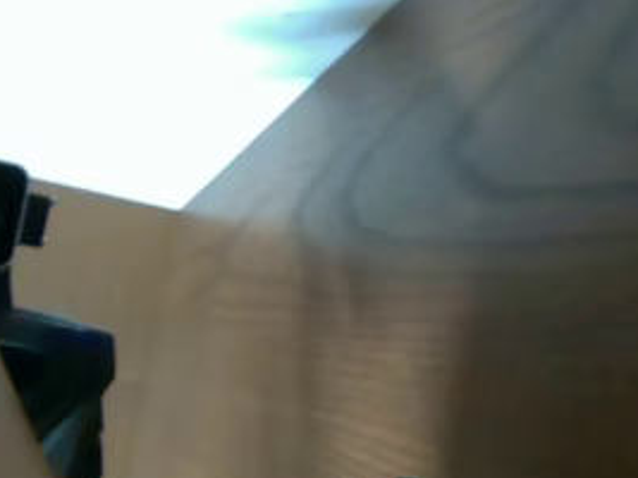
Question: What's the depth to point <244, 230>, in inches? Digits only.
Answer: 24.4

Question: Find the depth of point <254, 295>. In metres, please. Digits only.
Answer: 0.559

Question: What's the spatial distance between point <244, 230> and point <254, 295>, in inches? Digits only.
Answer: 3.1

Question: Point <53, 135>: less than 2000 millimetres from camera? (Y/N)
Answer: Y

